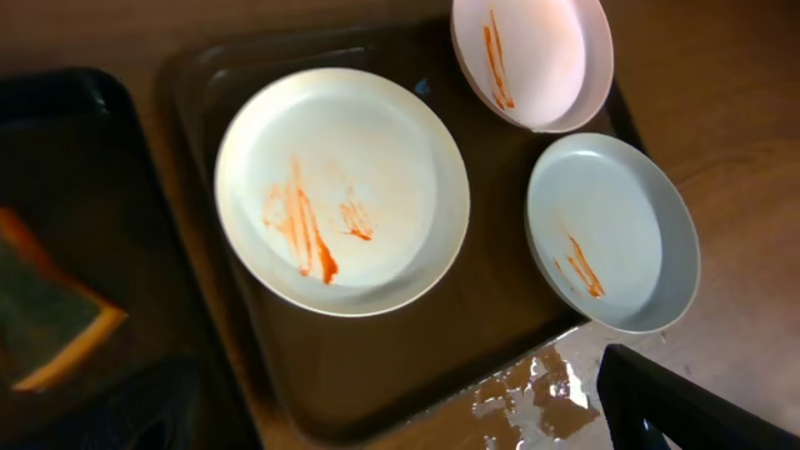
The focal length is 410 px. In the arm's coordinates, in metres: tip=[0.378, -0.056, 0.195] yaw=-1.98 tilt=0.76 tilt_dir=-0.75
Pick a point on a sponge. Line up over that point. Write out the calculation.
Sponge: pixel (45, 311)
Where the gripper would land: (311, 341)
Offset right in the image ~ -0.144 m
Offset up in the image ~ 0.015 m
Image right, in the arm's axes = (cos(yaw), sin(yaw)) = (cos(-1.98), sin(-1.98)) = (-0.398, -0.917)
Image up, in the arm's axes = (-sin(yaw), cos(yaw)) = (0.917, -0.398)
Move = offset right * image right + offset up * image up = -0.144 * (-0.398, -0.917) + 0.015 * (0.917, -0.398) = (0.071, 0.126) m
New position = tip + move = (0.378, -0.056) + (0.071, 0.126) = (0.449, 0.070) m
Distance to move = sqrt(0.071**2 + 0.126**2) = 0.145 m
Lined up before the move (within 0.02 m)? 0.145 >= 0.02, so no
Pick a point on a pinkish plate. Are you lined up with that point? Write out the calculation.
Pinkish plate: pixel (531, 56)
Where the gripper would land: (311, 341)
Offset right in the image ~ 0.193 m
Offset up in the image ~ 0.268 m
Image right, in the arm's axes = (cos(yaw), sin(yaw)) = (cos(-1.98), sin(-1.98)) = (-0.398, -0.917)
Image up, in the arm's axes = (-sin(yaw), cos(yaw)) = (0.917, -0.398)
Move = offset right * image right + offset up * image up = 0.193 * (-0.398, -0.917) + 0.268 * (0.917, -0.398) = (0.169, -0.284) m
New position = tip + move = (0.378, -0.056) + (0.169, -0.284) = (0.547, -0.340) m
Distance to move = sqrt(0.169**2 + (-0.284)**2) = 0.330 m
Lined up (within 0.02 m)? 0.330 >= 0.02, so no
